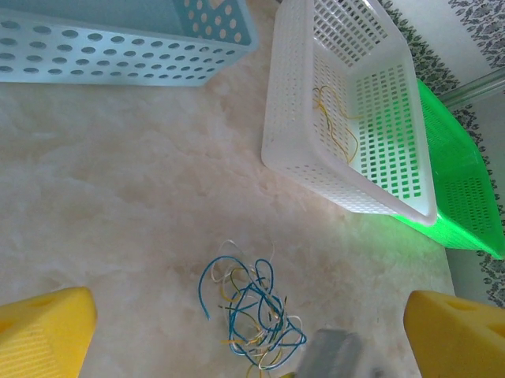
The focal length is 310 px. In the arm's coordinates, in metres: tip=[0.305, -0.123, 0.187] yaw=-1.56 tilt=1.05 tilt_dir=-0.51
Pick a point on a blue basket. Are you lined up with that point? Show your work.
Blue basket: pixel (132, 42)
Spot straight below the gripper: (84, 312)
Error right in the image: about -0.024 m (measured parallel to the ground, though from here the point appears right of the landing spot)
Error up in the image: about 0.174 m
Image right, in the arm's axes = (cos(yaw), sin(yaw)) = (cos(-1.56), sin(-1.56)) = (0.011, -1.000)
Image up, in the arm's axes = (-sin(yaw), cos(yaw)) = (1.000, 0.011)
Move = error right * image right + error up * image up = -0.024 * (0.011, -1.000) + 0.174 * (1.000, 0.011) = (0.174, 0.026) m
New position = tip + move = (0.305, -0.123) + (0.174, 0.026) = (0.479, -0.097) m
Length of the move = sqrt(0.174^2 + 0.026^2) = 0.176 m
Lined up (within 0.02 m)? 0.176 >= 0.02, so no
